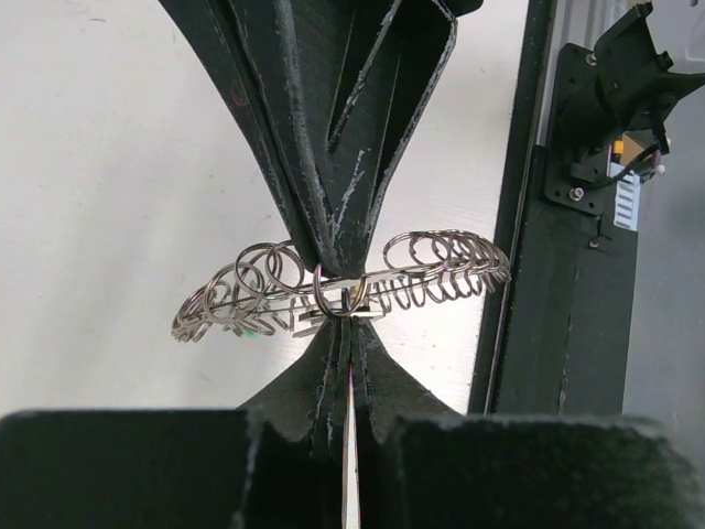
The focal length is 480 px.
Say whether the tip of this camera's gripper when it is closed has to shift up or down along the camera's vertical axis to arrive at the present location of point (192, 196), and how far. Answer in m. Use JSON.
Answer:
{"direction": "up", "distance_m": 0.079}

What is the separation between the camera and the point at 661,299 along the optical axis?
492 millimetres

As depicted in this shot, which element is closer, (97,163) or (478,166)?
(97,163)

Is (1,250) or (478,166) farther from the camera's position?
(478,166)

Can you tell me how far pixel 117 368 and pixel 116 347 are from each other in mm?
17

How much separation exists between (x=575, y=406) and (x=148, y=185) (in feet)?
1.44

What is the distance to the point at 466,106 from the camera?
495mm

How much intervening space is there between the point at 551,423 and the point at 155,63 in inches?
19.51

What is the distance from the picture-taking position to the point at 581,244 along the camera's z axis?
485 mm

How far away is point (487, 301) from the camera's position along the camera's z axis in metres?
0.46

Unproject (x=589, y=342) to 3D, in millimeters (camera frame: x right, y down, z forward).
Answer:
(232, 76, 463)

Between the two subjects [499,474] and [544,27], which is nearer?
[499,474]

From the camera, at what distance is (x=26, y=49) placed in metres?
0.43

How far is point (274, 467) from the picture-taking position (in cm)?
4.0

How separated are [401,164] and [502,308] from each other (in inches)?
6.71

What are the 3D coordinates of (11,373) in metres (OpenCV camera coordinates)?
(-0.263, 0.084, 0.366)

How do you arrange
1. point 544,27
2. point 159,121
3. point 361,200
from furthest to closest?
point 544,27, point 159,121, point 361,200

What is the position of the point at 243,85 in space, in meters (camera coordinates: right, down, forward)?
(-0.028, -0.046, 0.123)

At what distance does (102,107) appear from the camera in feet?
1.40

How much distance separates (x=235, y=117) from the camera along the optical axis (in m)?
0.13

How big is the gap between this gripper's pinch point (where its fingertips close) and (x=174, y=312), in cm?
28.9

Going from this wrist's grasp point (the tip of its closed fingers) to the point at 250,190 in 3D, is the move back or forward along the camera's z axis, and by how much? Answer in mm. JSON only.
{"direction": "forward", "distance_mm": 282}

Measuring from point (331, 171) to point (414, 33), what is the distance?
5.0cm

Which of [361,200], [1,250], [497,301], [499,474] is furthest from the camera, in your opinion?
[497,301]

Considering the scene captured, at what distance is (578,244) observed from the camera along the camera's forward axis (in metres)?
0.48

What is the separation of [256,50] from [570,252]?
0.44 metres

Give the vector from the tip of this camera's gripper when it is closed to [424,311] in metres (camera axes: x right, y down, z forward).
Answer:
(0.067, 0.023, 0.290)
